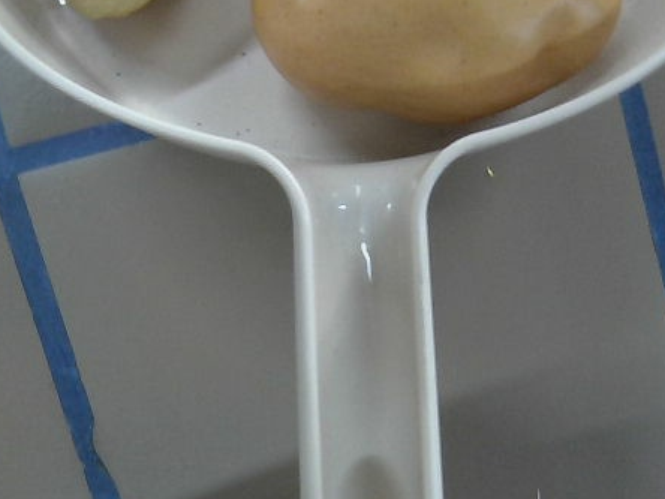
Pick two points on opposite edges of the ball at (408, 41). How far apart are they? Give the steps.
Actual span: about 9.9 cm
Edge pixels: (261, 41), (607, 41)
Span in the image = 607 - 261 = 346 px
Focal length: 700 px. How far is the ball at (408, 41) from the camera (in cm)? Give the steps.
Depth = focal length * actual span / span in the image = 700 * 9.9 / 346 = 20.0 cm
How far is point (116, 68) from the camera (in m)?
0.217
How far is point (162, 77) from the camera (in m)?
0.219
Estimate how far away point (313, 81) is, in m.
0.208
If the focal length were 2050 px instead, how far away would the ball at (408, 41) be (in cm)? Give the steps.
Depth = focal length * actual span / span in the image = 2050 * 9.9 / 346 = 58.7 cm
